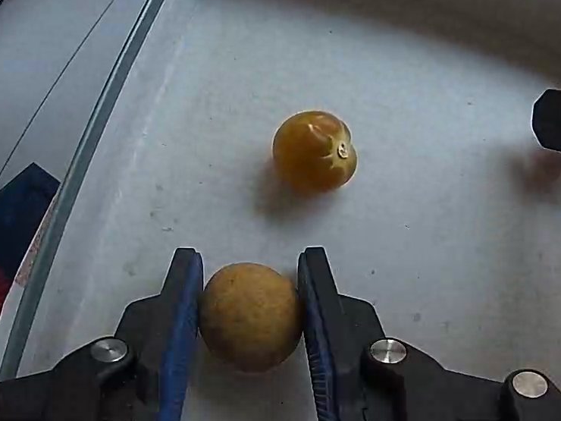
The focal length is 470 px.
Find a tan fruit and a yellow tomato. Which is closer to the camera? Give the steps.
Tan fruit: at (251, 327), depth ~ 10.2 cm
Yellow tomato: at (313, 151), depth ~ 12.3 cm
Compare the depths: 10.2 < 12.3
Closer: tan fruit
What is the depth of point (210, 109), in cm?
15.0
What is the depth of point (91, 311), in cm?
12.7
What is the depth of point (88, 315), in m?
0.127
